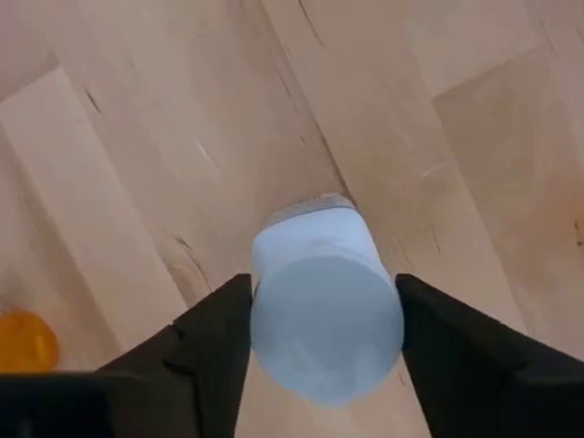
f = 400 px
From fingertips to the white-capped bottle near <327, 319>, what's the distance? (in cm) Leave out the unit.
1.5
